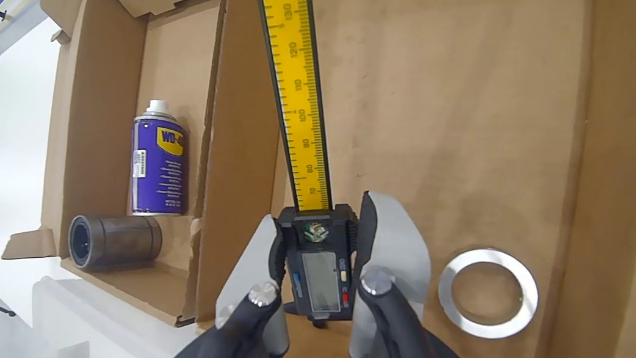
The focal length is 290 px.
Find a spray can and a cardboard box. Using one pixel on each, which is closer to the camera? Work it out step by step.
Spray can: at (157, 135), depth ≈ 26.7 cm
Cardboard box: at (515, 77), depth ≈ 16.4 cm
Depths: 16.4 < 26.7
Closer: cardboard box
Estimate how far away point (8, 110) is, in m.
0.612
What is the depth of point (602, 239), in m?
0.116
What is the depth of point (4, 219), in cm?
60.5
